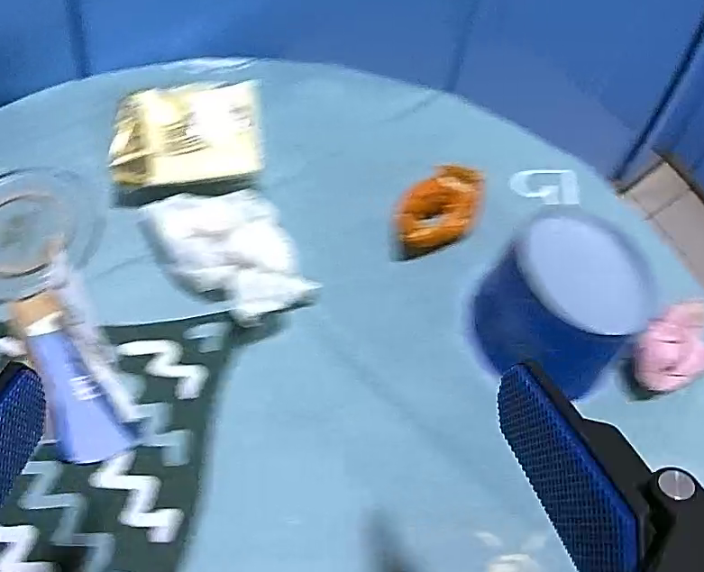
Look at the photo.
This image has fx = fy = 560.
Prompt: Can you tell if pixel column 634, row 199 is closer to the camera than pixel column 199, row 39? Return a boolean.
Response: False

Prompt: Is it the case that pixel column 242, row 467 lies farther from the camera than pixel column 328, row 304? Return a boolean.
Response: False

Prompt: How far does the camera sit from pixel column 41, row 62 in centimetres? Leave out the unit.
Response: 29.7

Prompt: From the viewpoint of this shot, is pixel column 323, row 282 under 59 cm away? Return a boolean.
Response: True

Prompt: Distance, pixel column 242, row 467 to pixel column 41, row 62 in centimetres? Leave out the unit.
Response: 28.2

